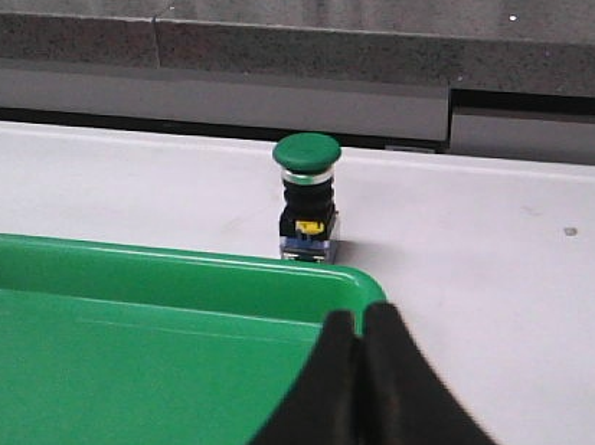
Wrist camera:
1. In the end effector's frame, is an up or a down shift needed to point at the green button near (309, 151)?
Move down.
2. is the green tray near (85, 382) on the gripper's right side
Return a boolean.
false
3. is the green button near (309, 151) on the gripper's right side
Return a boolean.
false
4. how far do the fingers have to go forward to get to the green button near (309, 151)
27.3 cm more.
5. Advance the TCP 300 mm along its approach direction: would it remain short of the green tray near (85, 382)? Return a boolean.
false
